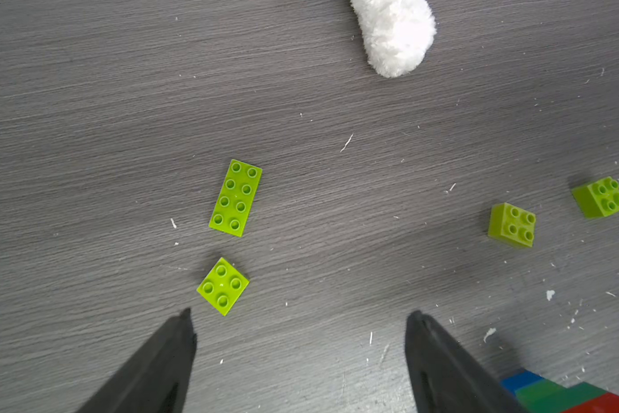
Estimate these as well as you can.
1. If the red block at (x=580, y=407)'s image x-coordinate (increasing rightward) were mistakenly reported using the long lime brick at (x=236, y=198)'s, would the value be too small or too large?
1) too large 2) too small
2
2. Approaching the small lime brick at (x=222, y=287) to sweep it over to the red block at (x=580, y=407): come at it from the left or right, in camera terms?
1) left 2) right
1
